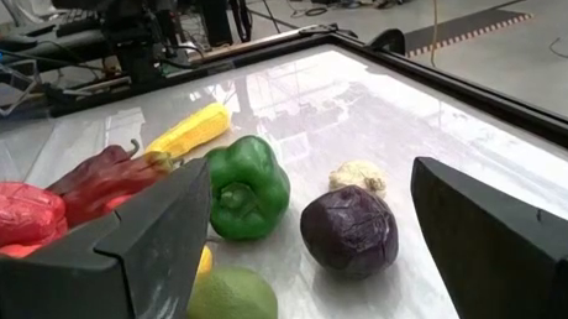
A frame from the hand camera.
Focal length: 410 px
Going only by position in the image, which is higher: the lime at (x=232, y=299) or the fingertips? the fingertips
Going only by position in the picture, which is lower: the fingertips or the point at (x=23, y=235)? the point at (x=23, y=235)
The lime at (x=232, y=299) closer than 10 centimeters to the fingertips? no
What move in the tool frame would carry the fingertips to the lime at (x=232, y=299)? left: 3.8 centimeters / down: 13.6 centimeters / forward: 9.1 centimeters
